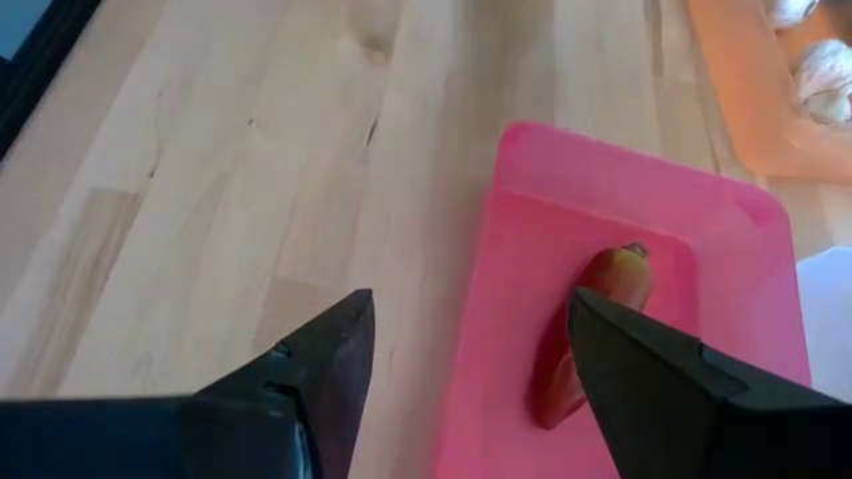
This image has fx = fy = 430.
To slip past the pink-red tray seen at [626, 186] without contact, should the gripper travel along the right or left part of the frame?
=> left
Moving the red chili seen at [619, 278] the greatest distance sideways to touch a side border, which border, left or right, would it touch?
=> left
